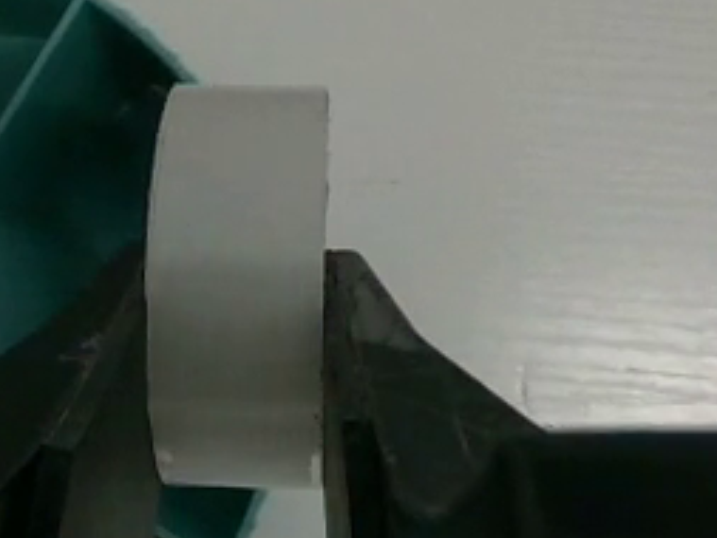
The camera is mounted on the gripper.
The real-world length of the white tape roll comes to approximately 50 mm.
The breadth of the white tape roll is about 21 mm.
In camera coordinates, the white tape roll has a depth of 131 mm.
